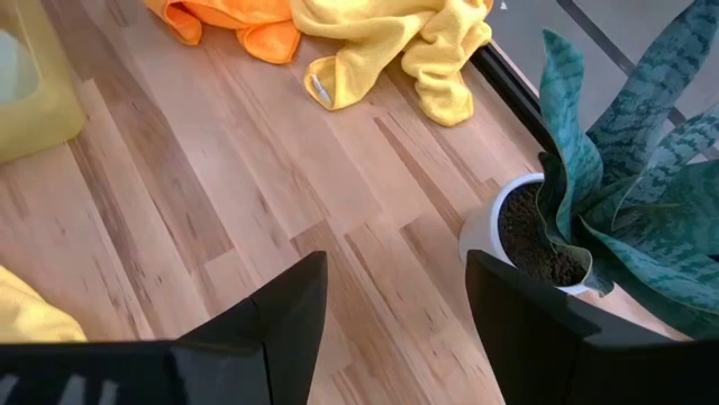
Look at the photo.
Input: wrist view, how much up or down to line the jaws with the yellow towel seen at 438,29?
Output: Up 9.1 centimeters
Input: right of the claw: the yellow cloth seen at 34,322? True or false?
Output: False
Input: Lateral offset, tool tip to the yellow towel seen at 438,29?
Output: Right 6.1 centimeters
Input: Should the TCP slide left or right to align with the orange towel seen at 258,17?
Output: Left
